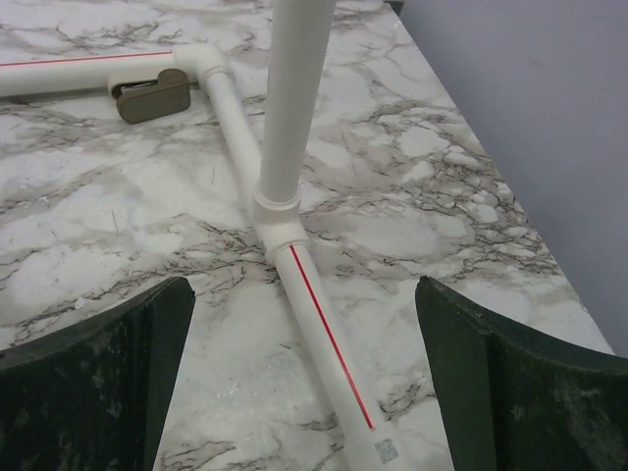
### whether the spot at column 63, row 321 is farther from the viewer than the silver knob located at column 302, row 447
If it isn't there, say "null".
null

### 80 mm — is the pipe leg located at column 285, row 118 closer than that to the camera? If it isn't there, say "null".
no

